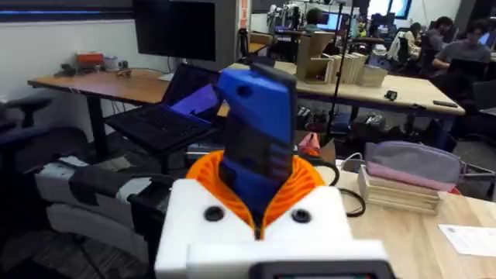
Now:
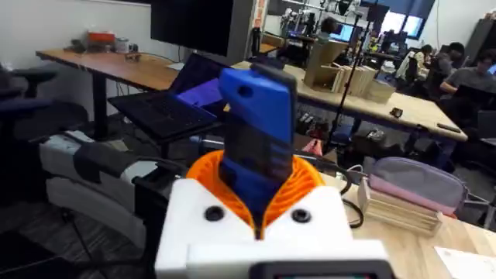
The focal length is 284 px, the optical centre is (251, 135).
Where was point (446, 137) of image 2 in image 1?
[444, 113]
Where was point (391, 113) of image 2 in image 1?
[386, 96]
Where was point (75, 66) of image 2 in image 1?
[68, 90]
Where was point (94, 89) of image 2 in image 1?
[90, 110]
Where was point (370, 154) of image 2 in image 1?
[370, 140]
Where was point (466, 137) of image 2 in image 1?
[463, 111]
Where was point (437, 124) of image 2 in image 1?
[433, 101]
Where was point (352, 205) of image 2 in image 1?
[352, 194]
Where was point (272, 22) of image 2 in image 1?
[258, 20]
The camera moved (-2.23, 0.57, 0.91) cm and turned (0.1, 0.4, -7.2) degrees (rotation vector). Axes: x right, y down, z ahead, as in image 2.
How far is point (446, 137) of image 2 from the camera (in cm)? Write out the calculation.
Same point in image 1: (444, 113)
Lens distortion: small
With the camera's turn undone = (444, 113) rotated by (-0.1, -0.4, 7.2) degrees = (442, 138)
Disparity in x = 442 - 446 = -4 px, too small to triangulate
Depth by eye: about 193.1 cm
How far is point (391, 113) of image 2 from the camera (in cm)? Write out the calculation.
Same point in image 1: (386, 96)
Lens distortion: small
With the camera's turn undone = (386, 96) rotated by (-0.1, -0.4, 7.2) degrees = (387, 114)
Disparity in x = 387 - 391 = -4 px, too small to triangulate
Depth by eye: about 200.3 cm
